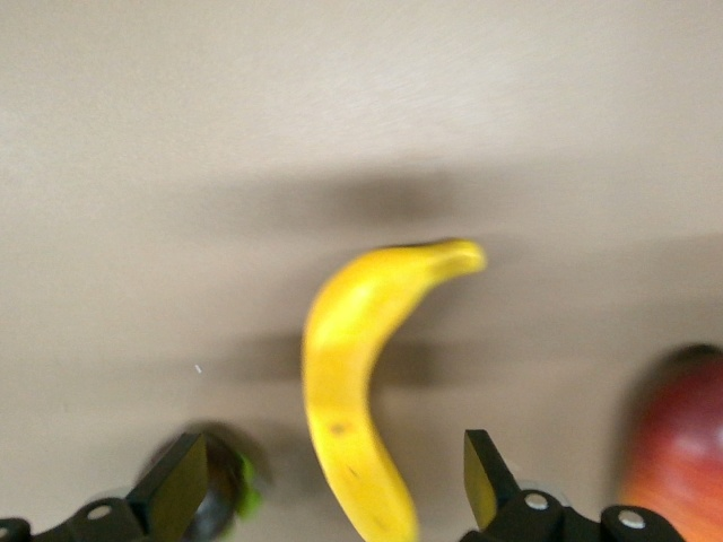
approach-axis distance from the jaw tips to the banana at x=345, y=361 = 4.7 centimetres
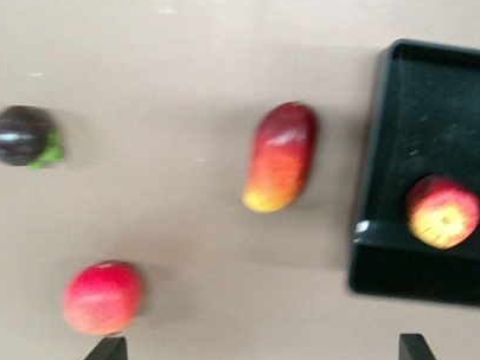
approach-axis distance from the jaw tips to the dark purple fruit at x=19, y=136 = 29.6 centimetres
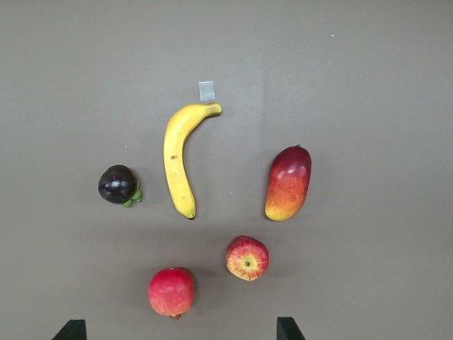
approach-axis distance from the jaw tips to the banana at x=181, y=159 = 36.1 centimetres
